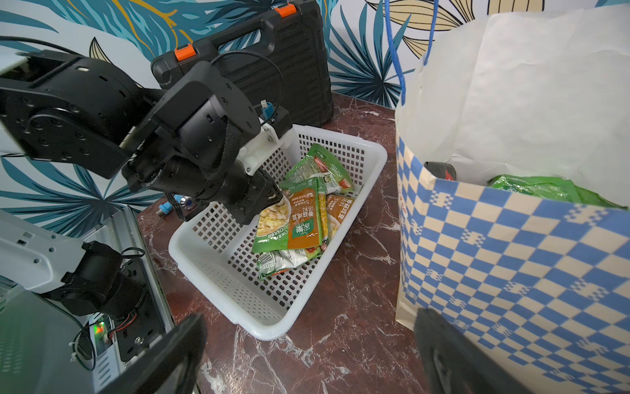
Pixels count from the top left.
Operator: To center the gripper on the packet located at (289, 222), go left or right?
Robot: The packet located at (289, 222)? left.
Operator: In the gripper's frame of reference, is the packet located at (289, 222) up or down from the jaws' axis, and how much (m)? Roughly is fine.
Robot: The TCP, moving up or down in the end effector's frame to center on the packet located at (289, 222), needs to go 0.15 meters down.
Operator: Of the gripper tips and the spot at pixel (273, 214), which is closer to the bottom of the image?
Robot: The gripper tips are nearer the bottom of the image than the spot at pixel (273, 214).
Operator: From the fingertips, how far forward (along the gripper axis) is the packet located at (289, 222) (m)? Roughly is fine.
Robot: It's 0.29 meters.
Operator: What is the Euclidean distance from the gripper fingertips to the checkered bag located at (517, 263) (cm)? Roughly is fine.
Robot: Around 14 centimeters to the checkered bag located at (517, 263).
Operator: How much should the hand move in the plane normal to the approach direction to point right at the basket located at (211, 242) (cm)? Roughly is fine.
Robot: The in-plane displacement from the gripper axis to the basket located at (211, 242) amounts to 20 centimeters left and 19 centimeters down.
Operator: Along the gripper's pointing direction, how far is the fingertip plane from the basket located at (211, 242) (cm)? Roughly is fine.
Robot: 29 centimeters from the fingertips.
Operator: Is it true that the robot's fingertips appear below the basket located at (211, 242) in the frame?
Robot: Yes.
